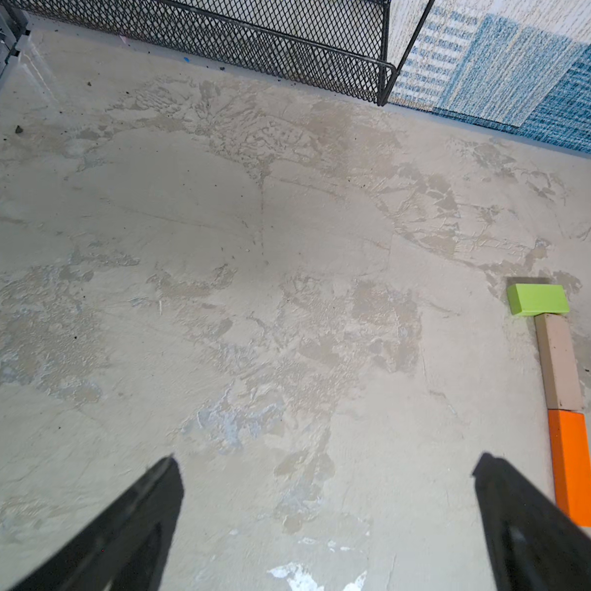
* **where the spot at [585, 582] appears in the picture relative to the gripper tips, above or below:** below
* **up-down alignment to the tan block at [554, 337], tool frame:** down 4.2 inches
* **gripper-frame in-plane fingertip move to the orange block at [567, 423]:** right 8.4 inches, then down 6.3 inches
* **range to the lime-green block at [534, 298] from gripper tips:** 12.8 inches
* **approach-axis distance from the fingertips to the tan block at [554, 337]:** 8.6 inches
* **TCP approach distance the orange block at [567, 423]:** 6.4 inches
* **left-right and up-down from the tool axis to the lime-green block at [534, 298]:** right 8.0 inches, then down 3.1 inches
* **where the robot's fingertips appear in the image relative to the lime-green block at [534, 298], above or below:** below
